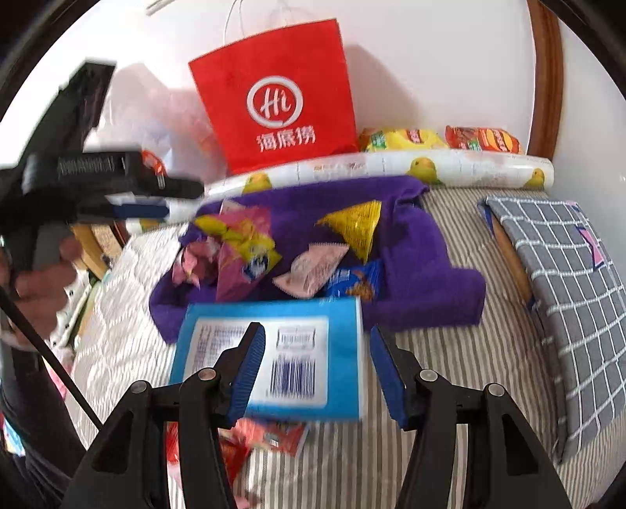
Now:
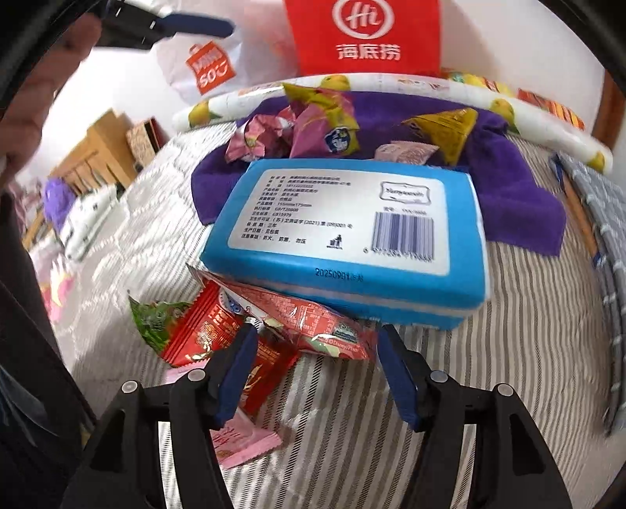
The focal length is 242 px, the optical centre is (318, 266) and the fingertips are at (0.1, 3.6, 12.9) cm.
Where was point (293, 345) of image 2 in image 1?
[243, 444]
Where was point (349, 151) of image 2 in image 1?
[269, 269]
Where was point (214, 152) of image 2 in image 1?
[163, 279]
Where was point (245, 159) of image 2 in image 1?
[188, 281]
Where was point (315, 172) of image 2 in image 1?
[231, 320]
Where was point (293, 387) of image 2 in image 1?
[251, 469]
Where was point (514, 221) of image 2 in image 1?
[423, 311]
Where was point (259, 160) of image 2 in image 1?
[193, 304]
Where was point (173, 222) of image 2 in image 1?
[143, 339]
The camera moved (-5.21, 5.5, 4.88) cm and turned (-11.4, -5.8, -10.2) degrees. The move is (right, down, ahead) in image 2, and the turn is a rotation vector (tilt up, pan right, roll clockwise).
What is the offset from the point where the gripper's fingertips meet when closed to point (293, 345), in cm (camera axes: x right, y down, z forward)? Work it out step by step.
In image 1: (243, 444)
Lens distortion: too large to triangulate
Depth ≈ 12.9 cm
Right of the camera ≈ -1.4 cm
Down from the camera ≈ 4.4 cm
From the fingertips = (right, down, depth) − fingertips = (-1.4, 4.4, 12.9) − (0.1, 3.6, 12.9) = (-1.5, 0.8, 0.0) cm
Is that point where the fingertips would close? yes
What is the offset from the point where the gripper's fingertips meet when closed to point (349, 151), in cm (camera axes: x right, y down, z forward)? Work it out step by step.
In image 1: (269, 269)
Lens distortion: too large to triangulate
Depth ≈ 21.2 cm
Right of the camera ≈ 3.0 cm
Down from the camera ≈ -11.1 cm
From the fingertips = (right, down, depth) − fingertips = (3.0, -11.1, 21.2) − (0.1, 3.6, 12.9) = (2.9, -14.7, 8.3) cm
Is that point where the fingertips would close? no
